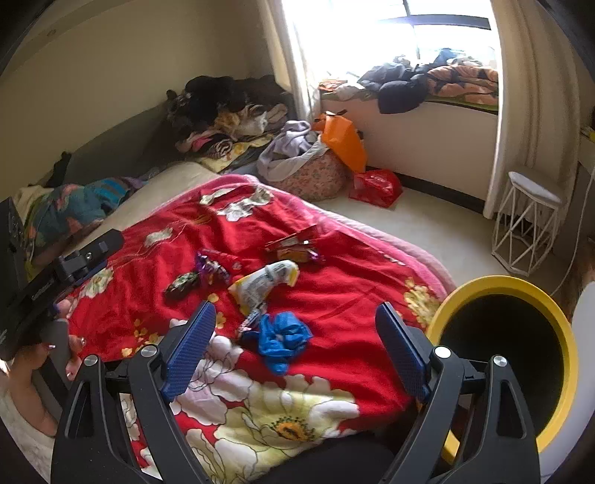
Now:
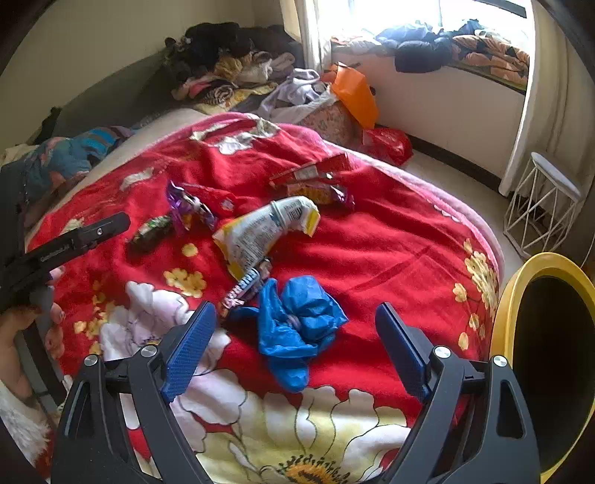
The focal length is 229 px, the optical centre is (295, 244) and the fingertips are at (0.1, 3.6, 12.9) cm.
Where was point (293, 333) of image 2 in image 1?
[279, 343]
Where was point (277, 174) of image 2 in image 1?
[270, 242]
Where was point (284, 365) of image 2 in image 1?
[273, 361]
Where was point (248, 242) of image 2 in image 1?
[252, 292]
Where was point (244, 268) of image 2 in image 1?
[250, 308]
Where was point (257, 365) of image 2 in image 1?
[258, 364]
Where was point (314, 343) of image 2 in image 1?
[291, 349]
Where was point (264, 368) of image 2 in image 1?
[263, 365]
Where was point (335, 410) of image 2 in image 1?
[306, 391]
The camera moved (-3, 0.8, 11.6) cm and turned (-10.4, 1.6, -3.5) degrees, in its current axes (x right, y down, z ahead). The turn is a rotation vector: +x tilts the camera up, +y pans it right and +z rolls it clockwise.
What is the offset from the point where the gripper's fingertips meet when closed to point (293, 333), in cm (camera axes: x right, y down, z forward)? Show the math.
Same point in image 1: (279, 343)
Lens distortion: too large to triangulate
Depth by eye ≈ 13.8 cm
Right of the camera ≈ -0.1 cm
Down from the camera ≈ 5.6 cm
From the fingertips = (right, down, depth) - fingertips = (-0.1, 5.6, 13.8) - (0.1, 3.6, 12.9) = (-0.2, 2.0, 0.9) cm
Between the fingers? no
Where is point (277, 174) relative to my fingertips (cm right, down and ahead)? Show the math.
Same point in image 1: (270, 242)
Lens distortion: too large to triangulate
Depth by eye ≈ 26.7 cm
Right of the camera ≈ -2.3 cm
Down from the camera ≈ -8.4 cm
From the fingertips = (right, down, depth) - fingertips = (-2.3, -8.4, 26.7) - (0.1, 3.6, 12.9) = (-2.4, -12.0, 13.8) cm
Between the fingers? no
